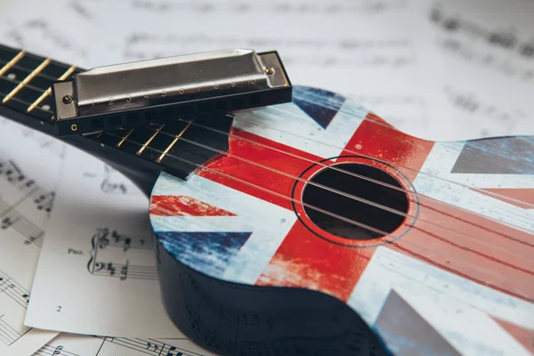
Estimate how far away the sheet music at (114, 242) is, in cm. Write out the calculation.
Opposite edges: (70, 146), (70, 333)
True span ≈ 8.4 cm
Apparent span = 333 − 146 = 187 px
Focal length ≈ 1320 px
Depth = focal length × true span ÷ apparent span = 1320 × 8.4 ÷ 187 = 59.3 cm
